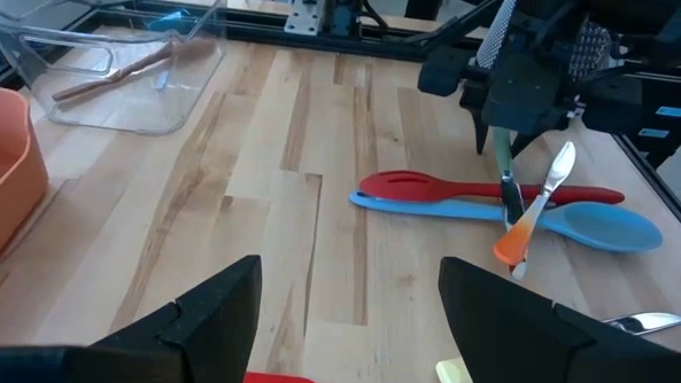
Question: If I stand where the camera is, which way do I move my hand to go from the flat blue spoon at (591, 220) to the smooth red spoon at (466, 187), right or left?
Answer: left

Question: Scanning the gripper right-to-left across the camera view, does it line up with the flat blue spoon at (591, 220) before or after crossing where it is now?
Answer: before

